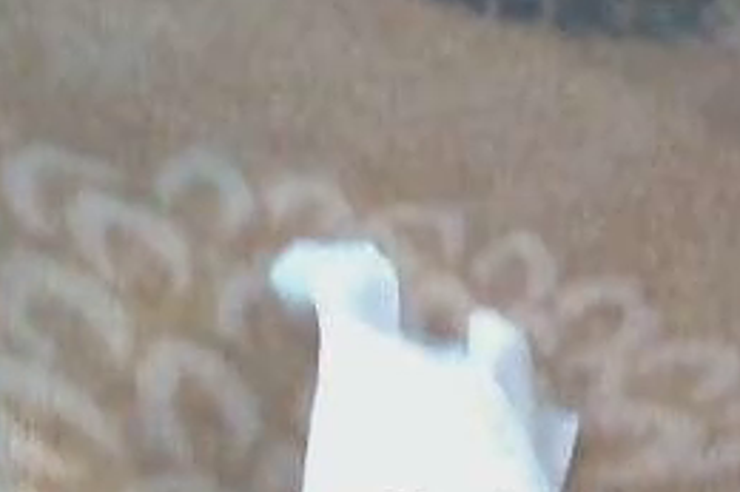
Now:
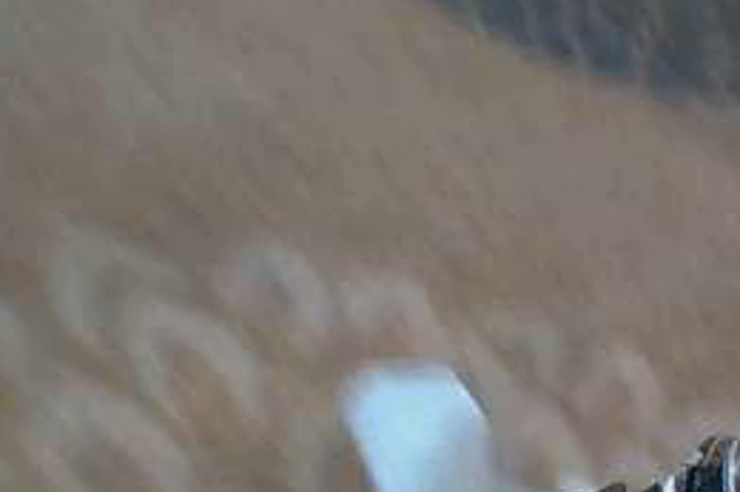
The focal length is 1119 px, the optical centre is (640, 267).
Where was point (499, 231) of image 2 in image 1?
[408, 141]
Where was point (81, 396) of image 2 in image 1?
[29, 264]
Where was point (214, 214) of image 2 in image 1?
[146, 128]
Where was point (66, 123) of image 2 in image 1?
[10, 58]
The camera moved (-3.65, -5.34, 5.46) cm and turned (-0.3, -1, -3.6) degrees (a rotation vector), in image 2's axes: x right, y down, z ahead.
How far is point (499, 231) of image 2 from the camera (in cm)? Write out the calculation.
Same point in image 1: (408, 141)
Lens distortion: small
Corrected for the turn = (408, 141) rotated by (0.3, 1, 3.6) degrees = (437, 122)
Shift in y = 122 - 231 = -109 px
Pixels from centre = 122 - 267 = -145 px
Depth = (focal length * move down - pixels from centre * move ahead) / shift = (1119 * (-5.34) - (-145) * 5.46) / (-109) = (-5975.46 - (-791.7)) / (-109) = -5183.76 / (-109) = 47.6 cm
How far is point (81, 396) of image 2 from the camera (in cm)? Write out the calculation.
Same point in image 1: (29, 264)
Lens distortion: small
Corrected for the turn = (29, 264) rotated by (0.3, 1, 3.6) degrees = (56, 221)
Shift in y = 221 - 396 = -175 px
Pixels from centre = 221 - 267 = -46 px
Depth = (focal length * move down - pixels from centre * move ahead) / shift = (1119 * (-5.34) - (-46) * 5.46) / (-175) = (-5975.46 - (-251.16)) / (-175) = -5724.3 / (-175) = 32.7 cm
